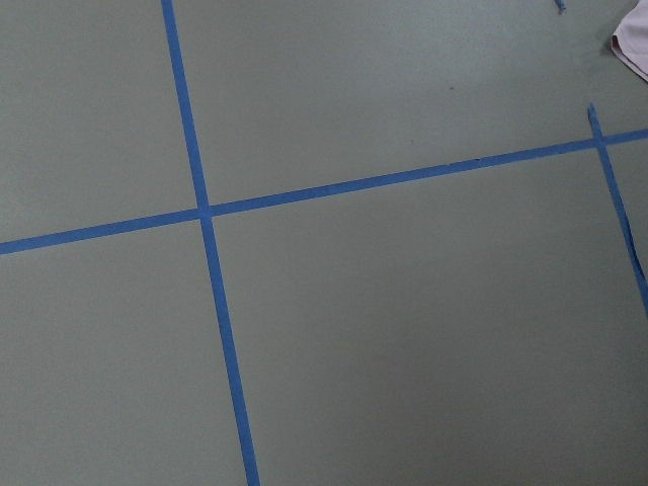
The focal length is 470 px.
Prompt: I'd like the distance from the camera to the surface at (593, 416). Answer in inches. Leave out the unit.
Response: 17.0

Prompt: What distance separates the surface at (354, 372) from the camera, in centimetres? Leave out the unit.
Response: 40.8

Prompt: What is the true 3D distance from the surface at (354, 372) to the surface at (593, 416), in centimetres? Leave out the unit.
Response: 22.7

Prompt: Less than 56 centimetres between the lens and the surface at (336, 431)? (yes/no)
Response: yes

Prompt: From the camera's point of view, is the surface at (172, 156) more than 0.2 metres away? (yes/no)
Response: yes

